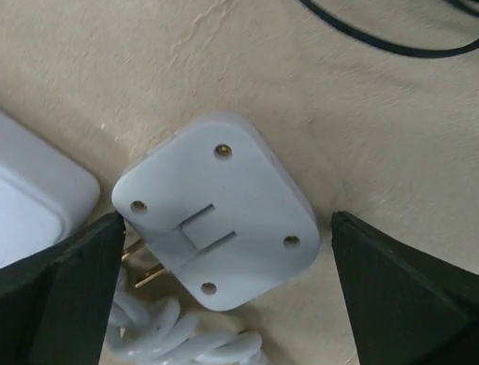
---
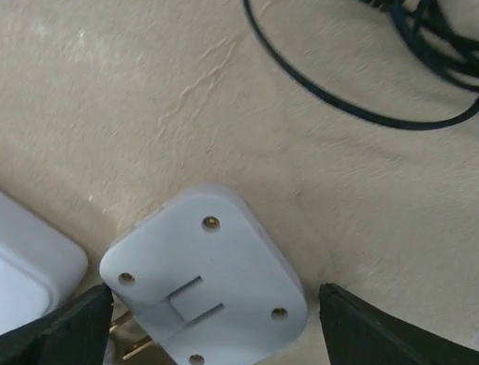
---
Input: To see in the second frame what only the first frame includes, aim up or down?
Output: down
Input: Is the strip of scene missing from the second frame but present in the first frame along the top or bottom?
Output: bottom
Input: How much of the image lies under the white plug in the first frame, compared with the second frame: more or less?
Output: more
